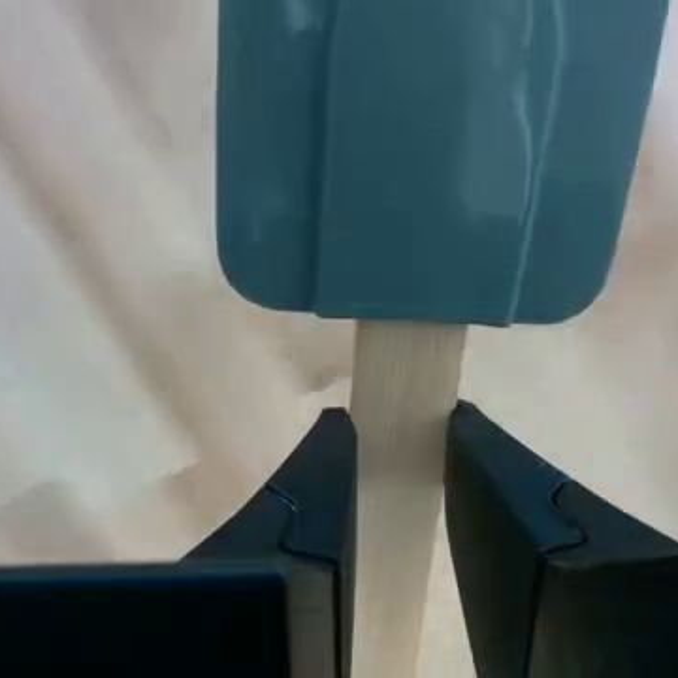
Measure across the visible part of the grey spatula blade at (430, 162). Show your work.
Real size ≈ 5.9 cm
Edge pixels: (219, 162), (633, 162)
Apparent size = 633 - 219 = 414 px
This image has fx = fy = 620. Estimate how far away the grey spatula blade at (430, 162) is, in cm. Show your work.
Depth = focal length · real size / apparent size = 620 · 5.9 / 414 = 8.8 cm
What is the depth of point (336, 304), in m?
0.092
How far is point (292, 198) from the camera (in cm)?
8.9
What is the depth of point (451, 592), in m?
0.220
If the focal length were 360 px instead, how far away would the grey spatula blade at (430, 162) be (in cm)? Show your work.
Depth = focal length · real size / apparent size = 360 · 5.9 / 414 = 5.1 cm
